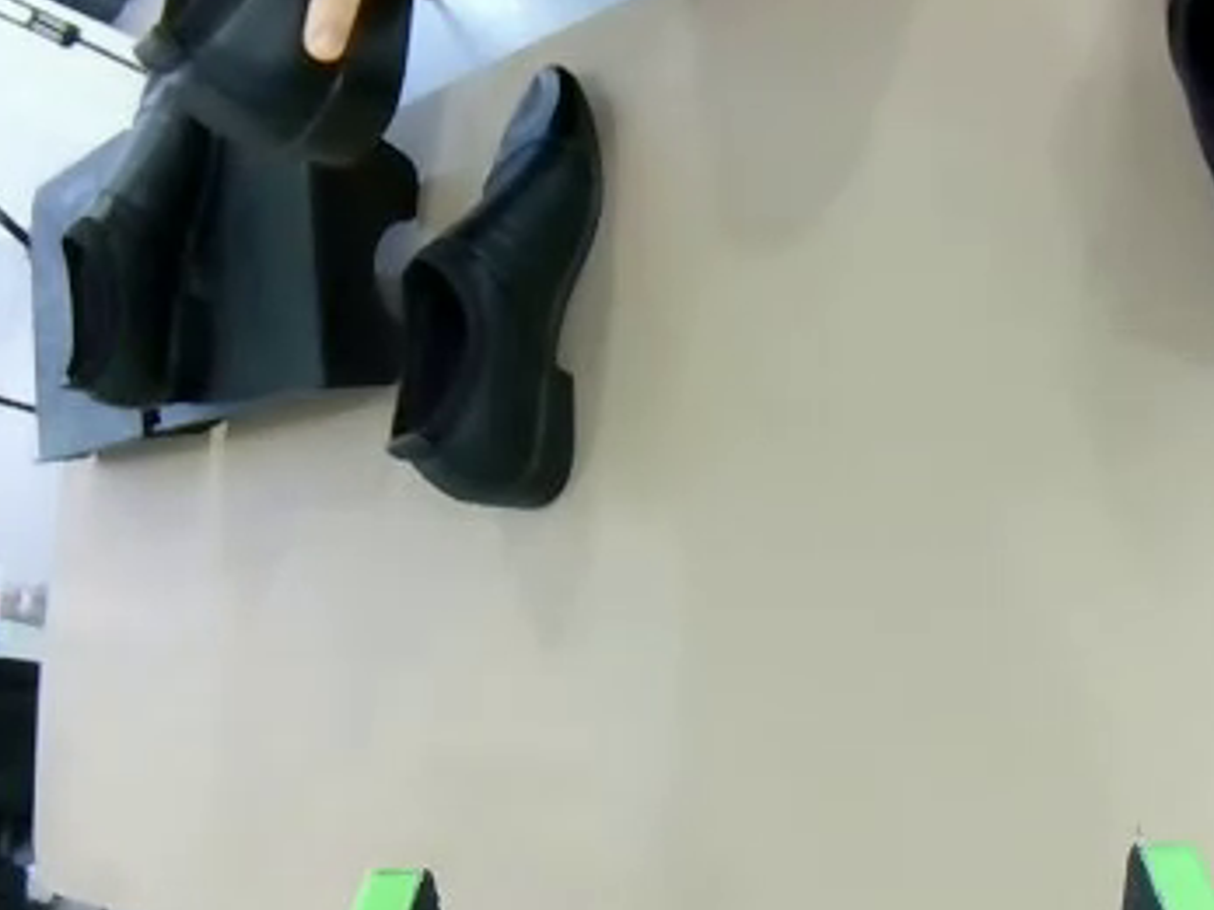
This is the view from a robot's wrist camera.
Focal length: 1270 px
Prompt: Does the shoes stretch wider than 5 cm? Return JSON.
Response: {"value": true}

